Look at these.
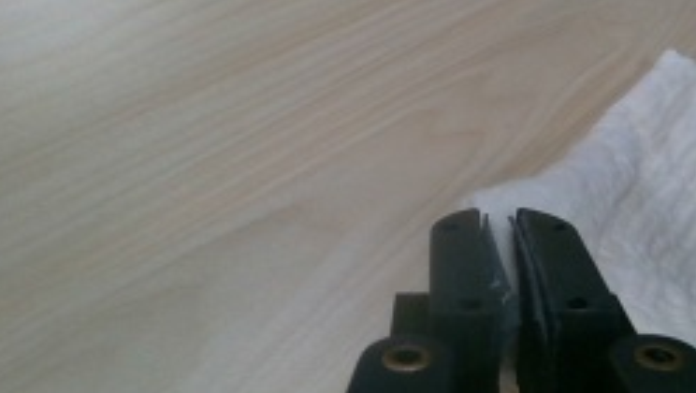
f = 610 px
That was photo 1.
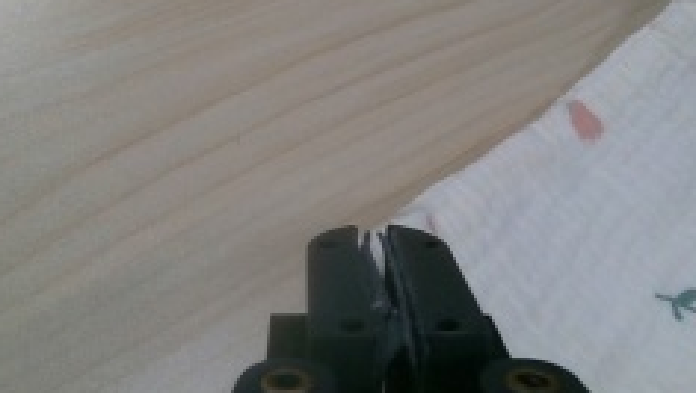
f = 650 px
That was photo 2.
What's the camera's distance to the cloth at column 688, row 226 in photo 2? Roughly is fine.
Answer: 20 centimeters
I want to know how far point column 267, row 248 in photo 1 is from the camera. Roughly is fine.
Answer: 22 centimeters
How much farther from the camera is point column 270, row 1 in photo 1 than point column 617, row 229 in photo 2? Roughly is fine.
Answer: 10 centimeters
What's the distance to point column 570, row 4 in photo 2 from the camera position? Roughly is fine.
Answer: 25 centimeters
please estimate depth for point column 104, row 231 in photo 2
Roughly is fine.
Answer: 14 centimeters
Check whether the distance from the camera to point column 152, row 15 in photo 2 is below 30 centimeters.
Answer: Yes
